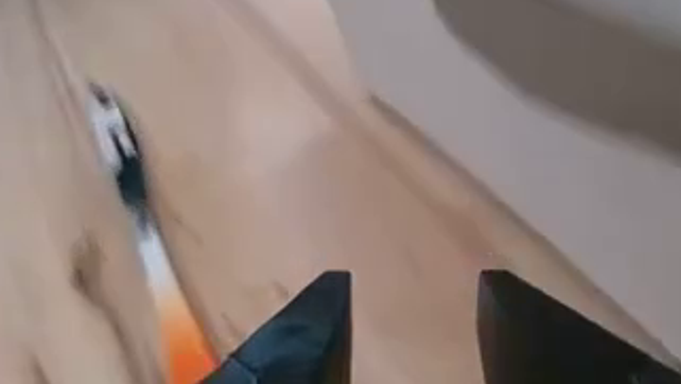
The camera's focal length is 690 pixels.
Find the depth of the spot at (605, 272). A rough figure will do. about 21 centimeters
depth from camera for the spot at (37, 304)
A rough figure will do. about 29 centimeters
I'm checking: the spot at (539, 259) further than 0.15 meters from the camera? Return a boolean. true
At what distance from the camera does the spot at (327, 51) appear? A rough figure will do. about 34 centimeters
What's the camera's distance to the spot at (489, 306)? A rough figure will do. about 10 centimeters
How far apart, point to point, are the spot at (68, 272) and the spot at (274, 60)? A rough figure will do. about 14 centimeters
